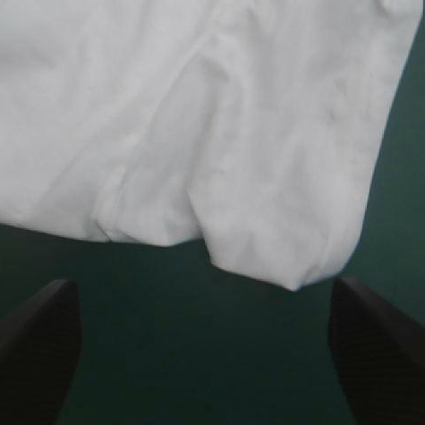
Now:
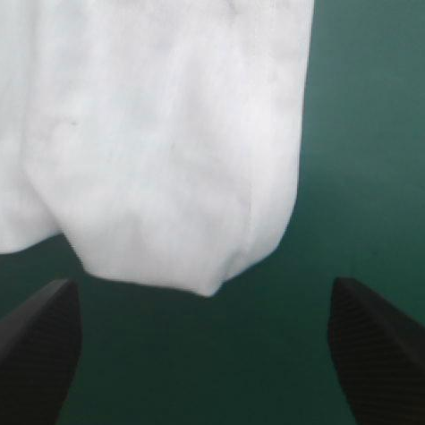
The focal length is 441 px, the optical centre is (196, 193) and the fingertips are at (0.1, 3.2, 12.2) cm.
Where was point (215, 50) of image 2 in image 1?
[316, 141]
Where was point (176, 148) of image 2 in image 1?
[282, 196]
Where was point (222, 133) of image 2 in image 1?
[315, 191]
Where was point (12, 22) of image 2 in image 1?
[196, 111]
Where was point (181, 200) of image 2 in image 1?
[281, 228]
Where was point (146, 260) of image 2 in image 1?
[254, 262]
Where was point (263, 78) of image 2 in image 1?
[347, 161]
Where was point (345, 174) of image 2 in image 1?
[394, 228]
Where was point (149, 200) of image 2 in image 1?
[261, 225]
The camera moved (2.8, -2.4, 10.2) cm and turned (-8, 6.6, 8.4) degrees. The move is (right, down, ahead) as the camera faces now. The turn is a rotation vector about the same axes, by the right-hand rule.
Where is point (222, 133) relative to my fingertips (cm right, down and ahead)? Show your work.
Same point in image 1: (315, 191)
Lens distortion: small
Without the rotation = (315, 191) rotated by (8, -6.6, -8.4) degrees = (257, 116)
Shift in x = 257 - 222 = 35 px
Pixels from centre = 257 - 196 = 61 px
Depth = (focal length · move right - pixels from centre · move ahead) / shift = (441 · 2.8 - 61 · 10.2) / 35 = (1234.8 - 622.2) / 35 = 612.6 / 35 = 17.5 cm
Right of the camera = (x - centre x) · depth / focal length = (222 - 196) · 17.5 / 441 = 1.0 cm
Down from the camera = (y - centre y) · depth / focal length = (133 - 193) · 17.5 / 441 = -2.4 cm
Offset = (right, down, depth) - fingertips = (1.0, -2.4, 17.5) - (0.1, 3.2, 12.2) = (0.9, -5.6, 5.3) cm
Would closing now pinch that exact spot? no
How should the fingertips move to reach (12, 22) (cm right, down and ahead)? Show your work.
Same point in image 1: (196, 111)
Lens distortion: small
Without the rotation = (196, 111) rotated by (8, -6.6, -8.4) degrees = (127, 49)
Shift in x = 127 - 12 = 115 px
Pixels from centre = 127 - 196 = -69 px
Depth = (focal length · move right - pixels from centre · move ahead) / shift = (441 · 2.8 - (-69) · 10.2) / 115 = (1234.8 - (-703.8)) / 115 = 1938.6 / 115 = 16.9 cm
Right of the camera = (x - centre x) · depth / focal length = (12 - 196) · 16.9 / 441 = -7.1 cm
Down from the camera = (y - centre y) · depth / focal length = (22 - 193) · 16.9 / 441 = -6.6 cm
Offset = (right, down, depth) - fingertips = (-7.1, -6.6, 16.9) - (0.1, 3.2, 12.2) = (-7.2, -9.8, 4.7) cm
Would closing now pinch that exact spot? no
